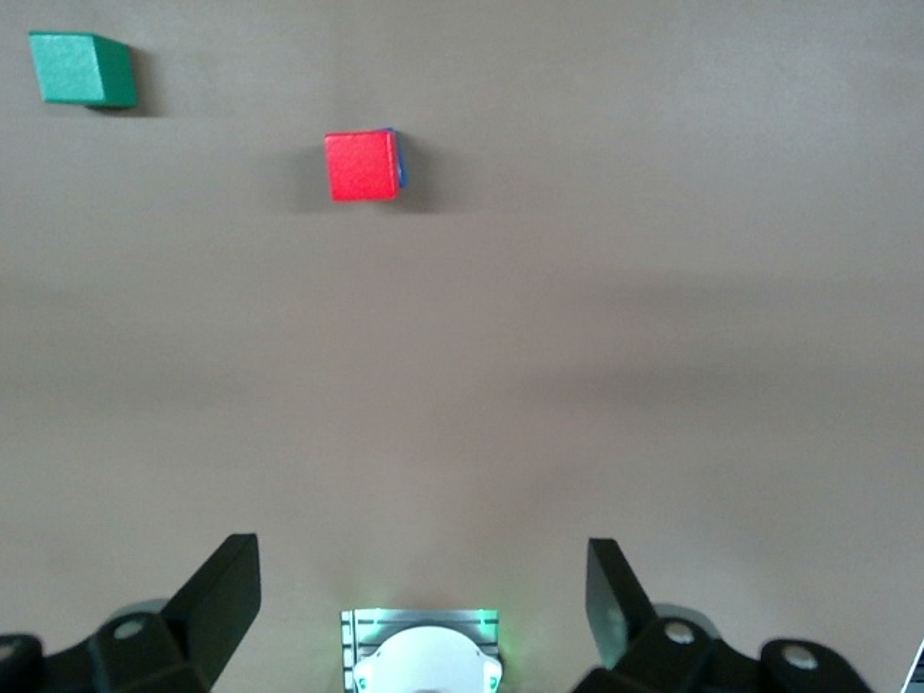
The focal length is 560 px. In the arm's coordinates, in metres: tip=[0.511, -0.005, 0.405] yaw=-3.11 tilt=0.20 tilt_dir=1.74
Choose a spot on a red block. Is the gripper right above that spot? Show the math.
Red block: pixel (361, 158)
Spot straight below the gripper: (438, 282)
Error right in the picture ≈ -0.054 m
Error up in the picture ≈ 0.116 m
Picture right, in the arm's axes = (cos(yaw), sin(yaw)) = (cos(-3.11), sin(-3.11)) = (-1.000, -0.032)
Picture up, in the arm's axes = (-sin(yaw), cos(yaw)) = (0.032, -1.000)
Move = error right × picture right + error up × picture up = -0.054 × (-1.000, -0.032) + 0.116 × (0.032, -1.000) = (0.058, -0.114) m
New position = tip + move = (0.511, -0.005) + (0.058, -0.114) = (0.569, -0.119) m
Length of the move = √(0.058² + (-0.114)²) = 0.128 m
Lined up (within 0.02 m)? 0.128 ≥ 0.02, so no
